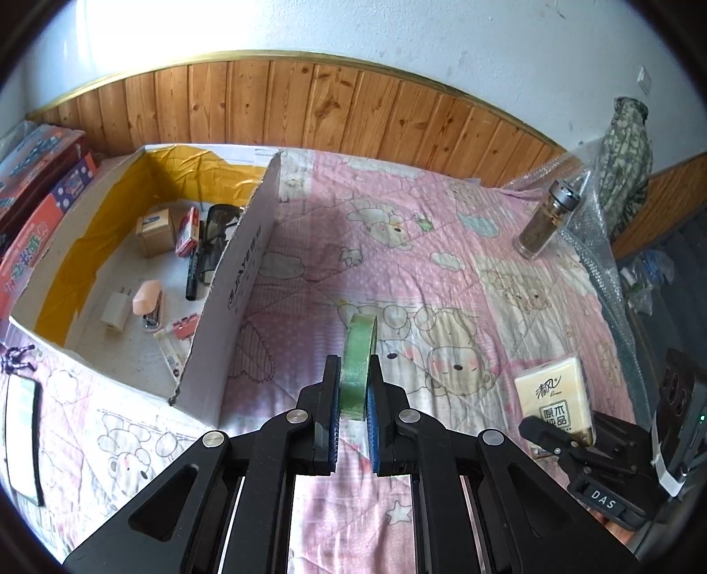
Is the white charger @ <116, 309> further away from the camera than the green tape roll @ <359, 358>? Yes.
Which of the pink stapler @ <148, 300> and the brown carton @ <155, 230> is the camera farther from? The brown carton.
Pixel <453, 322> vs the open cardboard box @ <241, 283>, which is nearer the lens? The open cardboard box @ <241, 283>.
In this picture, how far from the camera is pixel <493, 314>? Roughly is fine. 38 centimeters.
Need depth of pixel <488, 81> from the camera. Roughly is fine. 43 centimeters.
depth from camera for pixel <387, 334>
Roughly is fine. 32 centimeters.
